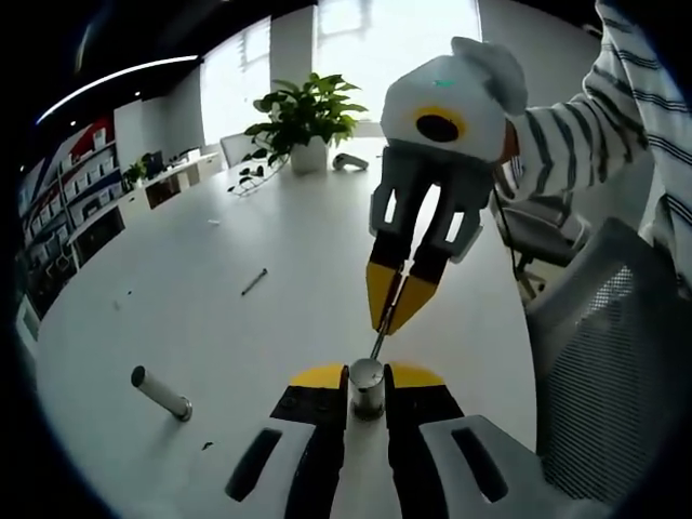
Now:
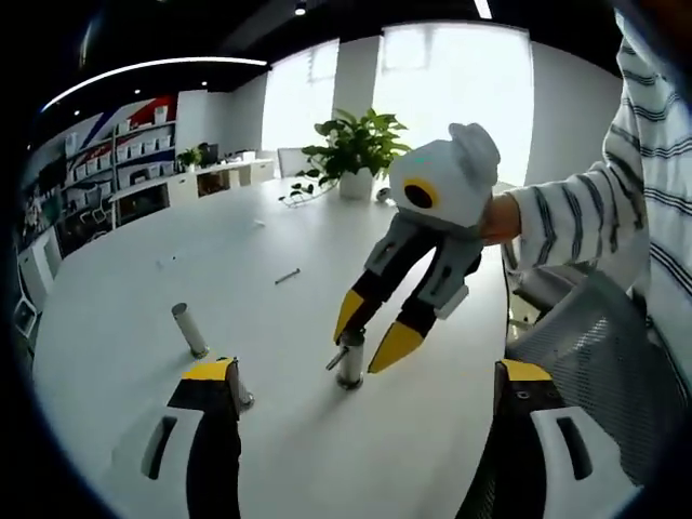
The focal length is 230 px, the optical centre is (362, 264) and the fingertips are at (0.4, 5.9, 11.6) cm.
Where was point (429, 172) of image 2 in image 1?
[450, 98]
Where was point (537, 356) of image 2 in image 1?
[556, 322]
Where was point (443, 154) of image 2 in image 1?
[463, 75]
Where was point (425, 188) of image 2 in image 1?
[448, 117]
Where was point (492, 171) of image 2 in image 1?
[523, 91]
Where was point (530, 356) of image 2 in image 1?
[548, 322]
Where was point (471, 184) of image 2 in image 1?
[505, 111]
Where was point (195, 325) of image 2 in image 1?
[164, 385]
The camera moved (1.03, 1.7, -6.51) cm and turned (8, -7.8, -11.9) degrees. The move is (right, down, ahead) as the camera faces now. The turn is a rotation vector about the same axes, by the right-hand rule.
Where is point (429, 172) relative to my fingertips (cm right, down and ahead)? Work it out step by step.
Same point in image 1: (450, 98)
Lens distortion: too large to triangulate
Estimated depth ≈ 13.8 cm
Right of the camera ≈ 4.4 cm
Down from the camera ≈ -6.1 cm
From the fingertips = (right, down, depth) − fingertips = (4.4, -6.1, 13.8) − (0.4, 5.9, 11.6) = (4.0, -12.0, 2.2) cm
Between the fingers? no
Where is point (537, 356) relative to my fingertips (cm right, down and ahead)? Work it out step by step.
Same point in image 1: (556, 322)
Lens distortion: too large to triangulate
Estimated depth ≈ 19.6 cm
Right of the camera ≈ 20.7 cm
Down from the camera ≈ 10.8 cm
From the fingertips = (right, down, depth) − fingertips = (20.7, 10.8, 19.6) − (0.4, 5.9, 11.6) = (20.3, 4.9, 8.0) cm
Between the fingers? no
